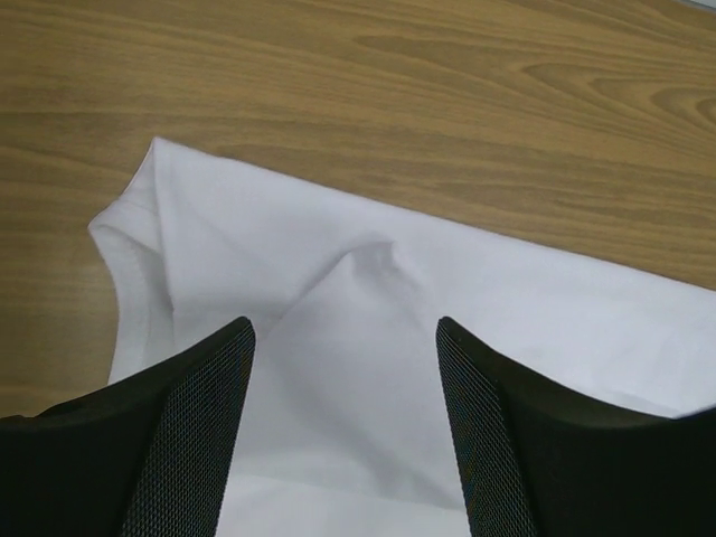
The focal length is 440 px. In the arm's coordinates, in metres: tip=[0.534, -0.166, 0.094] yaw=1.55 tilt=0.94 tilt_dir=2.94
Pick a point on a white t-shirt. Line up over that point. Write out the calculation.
White t-shirt: at (369, 335)
Going straight down, the gripper lands at: (313, 311)
Offset right in the picture ≈ 0.029 m
Offset up in the picture ≈ -0.012 m
Picture right, in the arm's axes = (cos(yaw), sin(yaw)) = (cos(1.55), sin(1.55)) = (0.021, 1.000)
Picture up, in the arm's axes = (-sin(yaw), cos(yaw)) = (-1.000, 0.021)
Move = offset right × picture right + offset up × picture up = 0.029 × (0.021, 1.000) + (-0.012) × (-1.000, 0.021) = (0.013, 0.029) m
Goal = tip + move = (0.534, -0.166) + (0.013, 0.029) = (0.547, -0.137) m
Length of the move = √(0.013² + 0.029²) = 0.032 m
Lined up before the move (within 0.02 m)? 0.032 ≥ 0.02, so no
